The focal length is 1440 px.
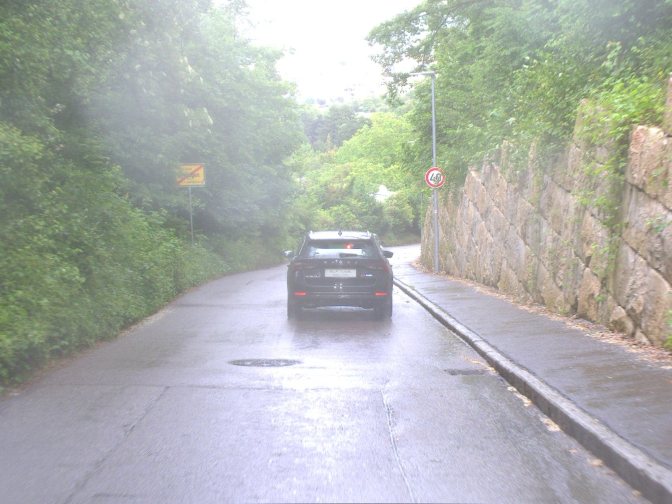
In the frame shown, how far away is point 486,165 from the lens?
115 feet

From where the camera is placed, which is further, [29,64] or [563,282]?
[563,282]

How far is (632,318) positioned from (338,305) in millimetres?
6780

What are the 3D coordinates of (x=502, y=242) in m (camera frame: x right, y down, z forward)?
(3.60, -0.20, 30.98)

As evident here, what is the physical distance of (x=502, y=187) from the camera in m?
31.8

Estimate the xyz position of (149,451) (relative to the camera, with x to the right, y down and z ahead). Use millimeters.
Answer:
(-1268, 1349, 9821)

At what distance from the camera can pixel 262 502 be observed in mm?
8193

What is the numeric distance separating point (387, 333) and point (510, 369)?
6005 millimetres

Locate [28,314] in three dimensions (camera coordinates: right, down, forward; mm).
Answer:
(-3017, 607, 14187)

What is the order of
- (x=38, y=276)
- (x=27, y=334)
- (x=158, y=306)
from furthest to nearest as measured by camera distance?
(x=158, y=306), (x=38, y=276), (x=27, y=334)

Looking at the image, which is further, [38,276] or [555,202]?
[555,202]

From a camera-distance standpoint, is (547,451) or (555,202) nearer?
(547,451)

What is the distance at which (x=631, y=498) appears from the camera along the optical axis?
8375mm

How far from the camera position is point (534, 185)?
26372 mm

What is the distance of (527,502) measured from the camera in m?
8.35

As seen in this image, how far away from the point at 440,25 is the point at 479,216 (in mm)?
19355

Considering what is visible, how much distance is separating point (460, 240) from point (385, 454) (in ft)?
106

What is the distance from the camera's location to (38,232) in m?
15.7

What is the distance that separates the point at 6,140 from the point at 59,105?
16.9 feet

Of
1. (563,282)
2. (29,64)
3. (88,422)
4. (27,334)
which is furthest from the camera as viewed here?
(563,282)

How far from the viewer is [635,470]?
8.68 meters

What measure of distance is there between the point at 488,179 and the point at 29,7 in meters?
18.4

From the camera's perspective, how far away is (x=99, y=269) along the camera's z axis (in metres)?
18.2
